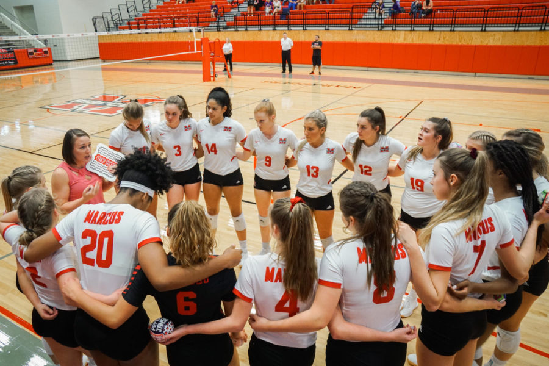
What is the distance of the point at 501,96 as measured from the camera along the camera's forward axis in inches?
523

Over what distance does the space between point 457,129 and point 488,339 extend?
7.34 m

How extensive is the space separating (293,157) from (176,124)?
1.52 meters

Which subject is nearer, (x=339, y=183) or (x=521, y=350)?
(x=521, y=350)

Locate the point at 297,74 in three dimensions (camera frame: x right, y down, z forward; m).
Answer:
(1.28, -5.91, 19.73)

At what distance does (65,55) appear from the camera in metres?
28.7

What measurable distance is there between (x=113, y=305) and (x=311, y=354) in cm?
122

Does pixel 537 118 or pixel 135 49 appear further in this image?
pixel 135 49

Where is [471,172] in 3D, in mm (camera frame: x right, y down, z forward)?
(1188, -61, 2188)

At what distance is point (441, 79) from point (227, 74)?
35.4ft

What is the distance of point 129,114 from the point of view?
13.9ft

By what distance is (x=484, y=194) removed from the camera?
2127 millimetres

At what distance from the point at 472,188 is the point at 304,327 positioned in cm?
127

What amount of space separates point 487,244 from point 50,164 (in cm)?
825

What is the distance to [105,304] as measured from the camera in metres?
2.13

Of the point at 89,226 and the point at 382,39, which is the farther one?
the point at 382,39

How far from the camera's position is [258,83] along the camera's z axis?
1719cm

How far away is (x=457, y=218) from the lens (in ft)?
6.91

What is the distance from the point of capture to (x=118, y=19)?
1208 inches

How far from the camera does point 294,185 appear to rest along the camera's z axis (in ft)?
21.6

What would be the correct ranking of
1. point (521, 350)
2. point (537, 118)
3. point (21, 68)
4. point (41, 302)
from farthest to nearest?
1. point (21, 68)
2. point (537, 118)
3. point (521, 350)
4. point (41, 302)

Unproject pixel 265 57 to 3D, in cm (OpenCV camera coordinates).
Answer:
(-56, -804, 2319)

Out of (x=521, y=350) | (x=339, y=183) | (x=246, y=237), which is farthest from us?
(x=339, y=183)
